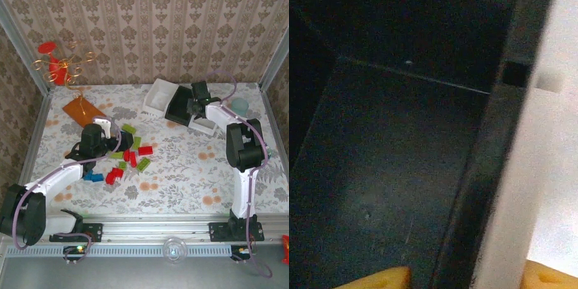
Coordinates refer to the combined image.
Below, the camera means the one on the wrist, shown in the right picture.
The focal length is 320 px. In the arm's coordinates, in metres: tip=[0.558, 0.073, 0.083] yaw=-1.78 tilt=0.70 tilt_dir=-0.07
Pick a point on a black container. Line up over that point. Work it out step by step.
Black container: at (363, 167)
Going straight down, the gripper lands at: (460, 280)
Offset right in the image ≈ -0.047 m
Offset up in the image ≈ 0.043 m
Image right, in the arm's axes = (cos(yaw), sin(yaw)) = (cos(-1.78), sin(-1.78)) = (-0.208, -0.978)
Image up, in the arm's axes = (-sin(yaw), cos(yaw)) = (0.978, -0.208)
Move = offset right · image right + offset up · image up = -0.047 · (-0.208, -0.978) + 0.043 · (0.978, -0.208) = (0.052, 0.037) m
Goal = tip + move = (0.558, 0.073) + (0.052, 0.037) = (0.610, 0.110) m
Distance to move = √(0.052² + 0.037²) = 0.064 m
Lined up before moving (within 0.02 m)? 0.064 ≥ 0.02, so no
